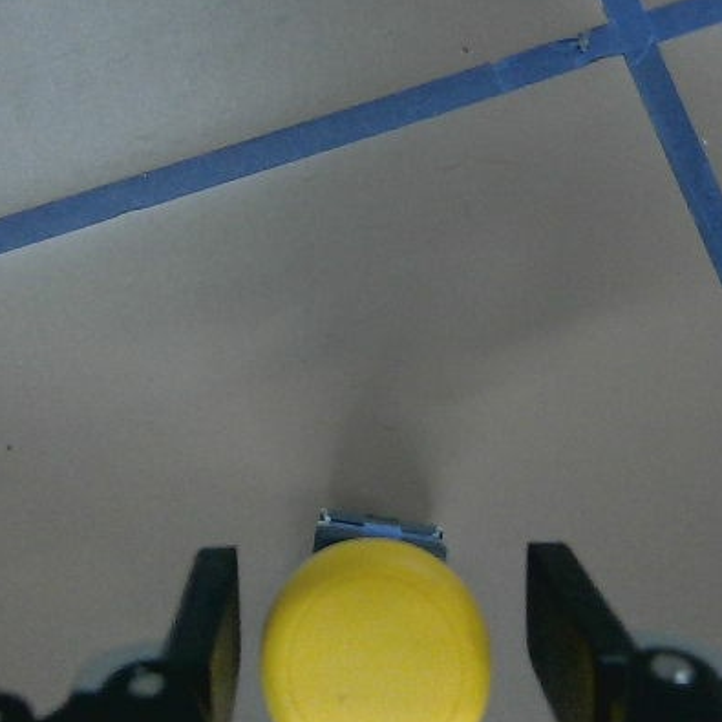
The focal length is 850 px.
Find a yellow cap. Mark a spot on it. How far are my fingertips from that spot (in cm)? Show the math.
Where the fingertips would meet: at (380, 593), depth: about 16.0 cm
Yellow cap: at (377, 642), depth: about 14.0 cm
Ahead = object depth - fingertip depth = 14.0 - 16.0 = -2.0 cm
Right of the fingertips: about -0.2 cm
Down from the fingertips: about 0.1 cm
Total distance = sqrt(ahead^2 + right^2 + down^2) = sqrt((-2.0)^2 + (-0.2)^2 + 0.1^2) = 2.0 cm
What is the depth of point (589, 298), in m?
0.23
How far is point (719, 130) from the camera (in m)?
0.23
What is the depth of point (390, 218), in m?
0.23
